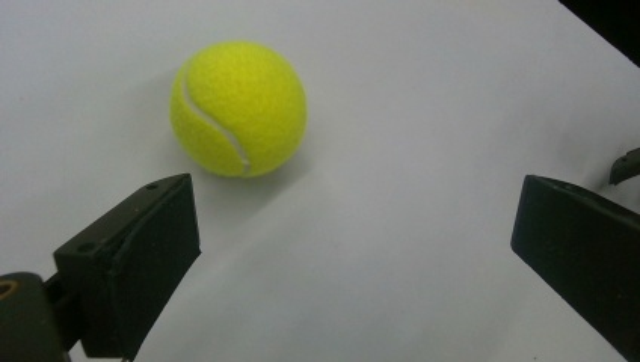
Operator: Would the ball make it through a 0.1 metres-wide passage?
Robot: Yes
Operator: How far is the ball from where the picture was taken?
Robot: About 0.134 metres
